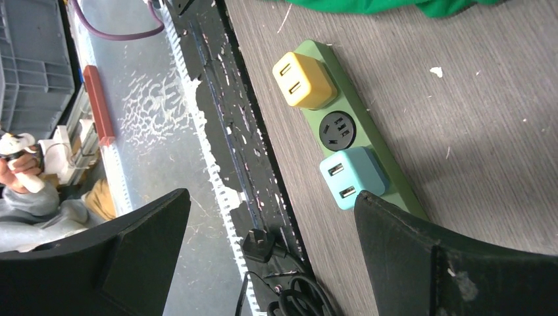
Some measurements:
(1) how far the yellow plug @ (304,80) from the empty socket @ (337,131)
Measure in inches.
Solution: 2.3
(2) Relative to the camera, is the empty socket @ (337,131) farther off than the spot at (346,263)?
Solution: No.
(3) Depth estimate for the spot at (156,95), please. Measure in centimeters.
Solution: 52.6
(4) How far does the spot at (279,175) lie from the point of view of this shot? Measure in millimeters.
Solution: 355
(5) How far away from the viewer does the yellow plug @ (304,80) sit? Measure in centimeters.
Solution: 21.8
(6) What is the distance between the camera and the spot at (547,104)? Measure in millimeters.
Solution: 183
